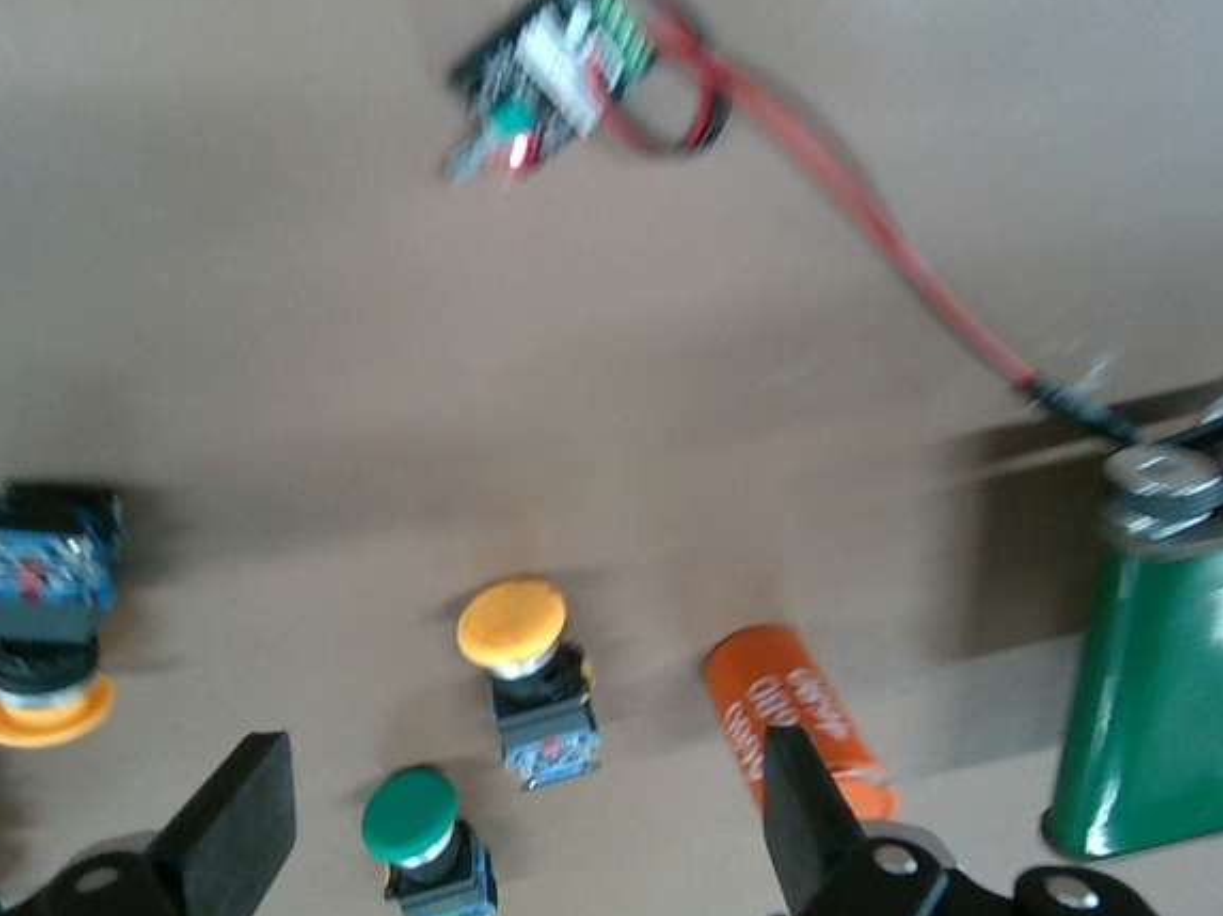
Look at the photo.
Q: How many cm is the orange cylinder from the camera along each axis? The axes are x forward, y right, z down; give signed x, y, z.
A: (31.2, 6.8, 9.3)
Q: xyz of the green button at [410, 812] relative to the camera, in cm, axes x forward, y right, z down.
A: (32.2, -6.8, 14.7)
